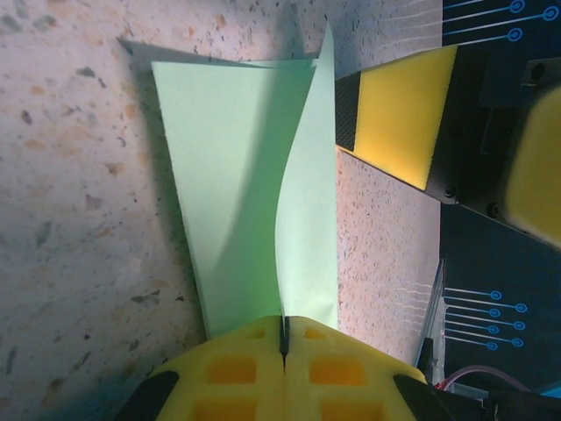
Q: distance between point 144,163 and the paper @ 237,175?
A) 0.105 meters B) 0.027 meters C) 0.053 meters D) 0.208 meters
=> B) 0.027 meters
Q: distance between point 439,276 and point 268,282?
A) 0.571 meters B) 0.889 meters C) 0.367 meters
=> A) 0.571 meters
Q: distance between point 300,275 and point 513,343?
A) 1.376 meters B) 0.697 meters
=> B) 0.697 meters
